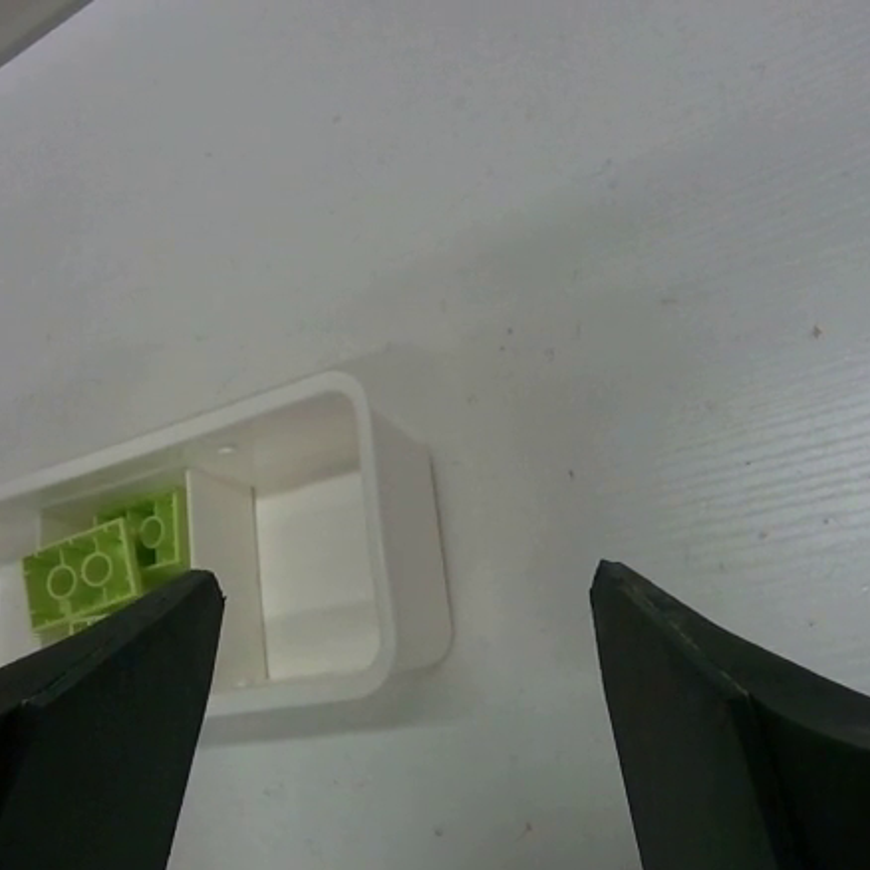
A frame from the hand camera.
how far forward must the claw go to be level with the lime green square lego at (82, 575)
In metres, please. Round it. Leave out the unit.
0.08

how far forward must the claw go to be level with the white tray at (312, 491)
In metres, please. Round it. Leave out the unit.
0.12

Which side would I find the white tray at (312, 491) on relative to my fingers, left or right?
left

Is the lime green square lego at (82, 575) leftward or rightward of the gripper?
left

